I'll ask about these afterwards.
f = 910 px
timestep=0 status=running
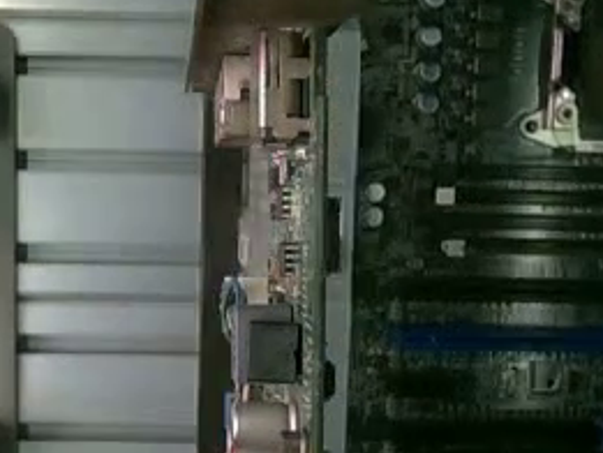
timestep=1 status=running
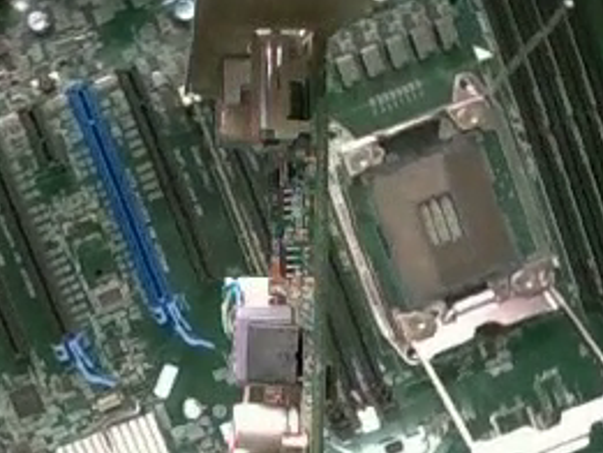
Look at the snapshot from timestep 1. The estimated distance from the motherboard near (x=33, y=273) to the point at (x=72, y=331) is 0.03 m.
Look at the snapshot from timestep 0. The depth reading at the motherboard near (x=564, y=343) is 0.40 m.
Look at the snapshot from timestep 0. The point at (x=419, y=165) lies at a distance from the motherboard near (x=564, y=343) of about 0.10 m.
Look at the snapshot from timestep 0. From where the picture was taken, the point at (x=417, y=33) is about 0.38 m away.
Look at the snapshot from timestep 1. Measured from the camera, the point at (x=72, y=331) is 0.35 m away.
